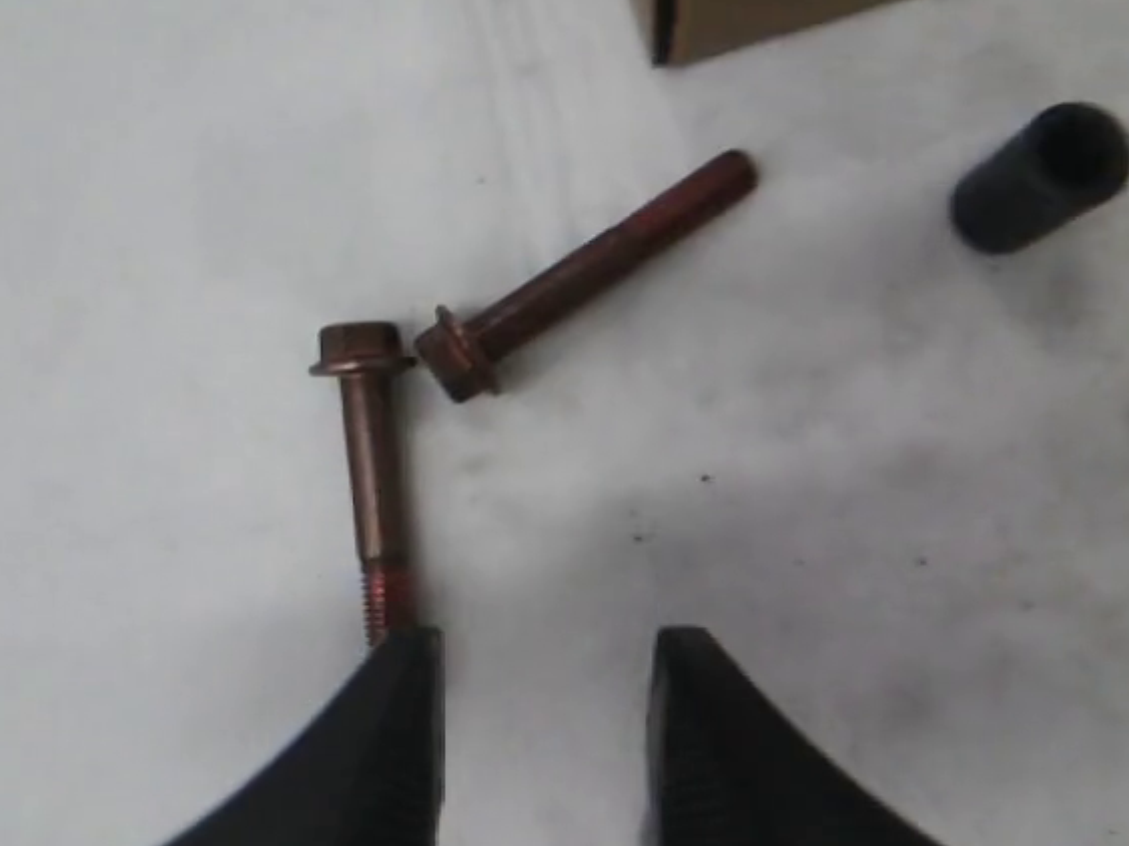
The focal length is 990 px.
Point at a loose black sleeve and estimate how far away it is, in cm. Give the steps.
Position in the image: (1041, 179)
Edges: (961, 237), (1119, 124)
Size in pixels = √((1119 − 961)² + (237 − 124)²) = 194 px
Actual size ≈ 3.4 cm
Depth = focal length × actual size ÷ size in pixels = 990 × 3.4 ÷ 194 = 17.4 cm
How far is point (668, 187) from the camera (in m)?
0.193
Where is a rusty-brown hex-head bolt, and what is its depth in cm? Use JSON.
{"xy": [369, 494], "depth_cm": 18.6}
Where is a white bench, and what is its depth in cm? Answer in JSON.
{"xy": [135, 233], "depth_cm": 20.4}
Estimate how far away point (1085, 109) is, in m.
0.160
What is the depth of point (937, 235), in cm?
19.3
